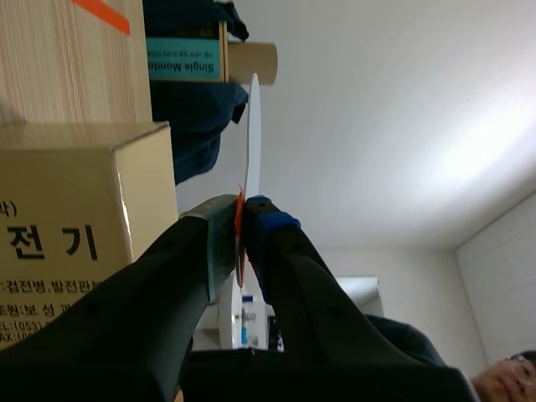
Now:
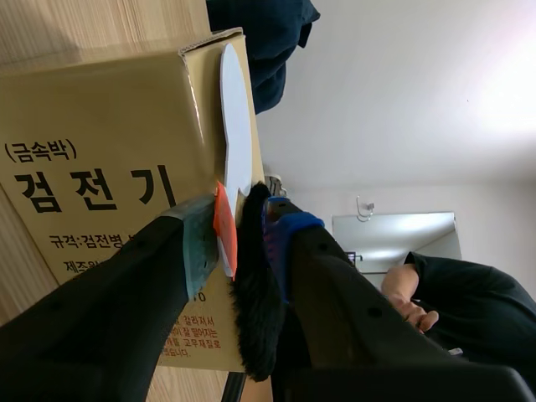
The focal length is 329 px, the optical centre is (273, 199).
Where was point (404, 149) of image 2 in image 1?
[331, 216]
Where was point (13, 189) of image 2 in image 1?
out of view
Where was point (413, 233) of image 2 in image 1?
hidden
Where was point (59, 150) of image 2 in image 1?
[2, 208]
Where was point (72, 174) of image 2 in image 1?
[9, 228]
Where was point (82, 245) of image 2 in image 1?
[5, 290]
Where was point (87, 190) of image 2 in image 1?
[20, 242]
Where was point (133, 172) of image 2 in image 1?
[64, 229]
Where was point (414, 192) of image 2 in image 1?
[342, 256]
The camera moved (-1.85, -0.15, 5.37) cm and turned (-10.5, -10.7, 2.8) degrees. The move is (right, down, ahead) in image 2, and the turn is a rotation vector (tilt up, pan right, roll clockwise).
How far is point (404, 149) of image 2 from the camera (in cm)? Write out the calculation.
Same point in image 1: (331, 216)
Lens distortion: small
With the camera's turn undone = (331, 216) rotated by (10.5, 10.7, -2.8) degrees = (398, 150)
Disparity in x = 398 − 404 = -6 px, too small to triangulate
Depth by eye ≈ 183.9 cm
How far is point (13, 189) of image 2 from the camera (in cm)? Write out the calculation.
Same point in image 1: out of view, so can't triangulate
Depth by eye ≈ 14.5 cm
